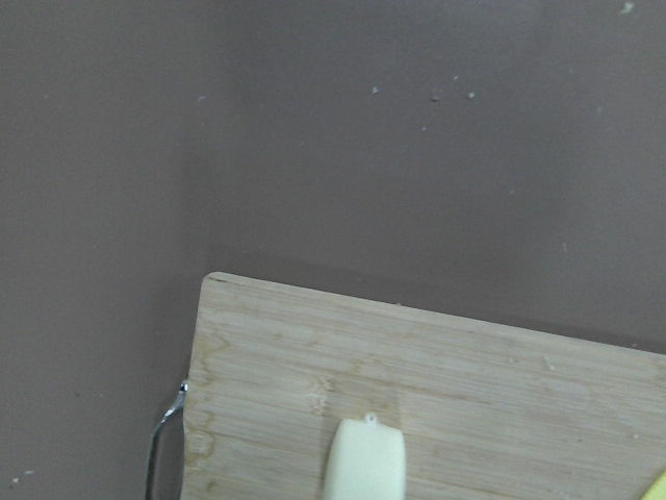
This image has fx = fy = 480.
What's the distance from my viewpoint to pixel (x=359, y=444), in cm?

22.9 cm

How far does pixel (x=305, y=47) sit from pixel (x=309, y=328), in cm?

15.0 cm

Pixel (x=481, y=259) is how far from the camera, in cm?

26.1 cm

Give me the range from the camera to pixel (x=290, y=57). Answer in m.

0.259 m

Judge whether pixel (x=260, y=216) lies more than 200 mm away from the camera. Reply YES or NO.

YES

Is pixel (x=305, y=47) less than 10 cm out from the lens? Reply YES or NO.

NO

